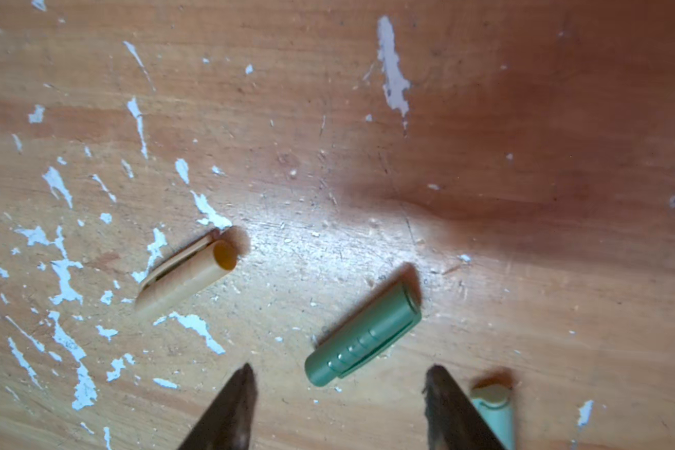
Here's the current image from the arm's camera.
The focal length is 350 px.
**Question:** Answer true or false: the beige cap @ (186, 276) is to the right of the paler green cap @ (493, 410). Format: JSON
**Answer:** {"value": "false"}

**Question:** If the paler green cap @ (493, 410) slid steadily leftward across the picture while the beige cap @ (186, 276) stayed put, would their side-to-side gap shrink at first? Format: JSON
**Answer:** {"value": "yes"}

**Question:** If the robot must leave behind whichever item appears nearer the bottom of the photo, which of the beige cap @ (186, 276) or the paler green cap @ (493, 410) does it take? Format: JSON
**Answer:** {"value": "the beige cap"}

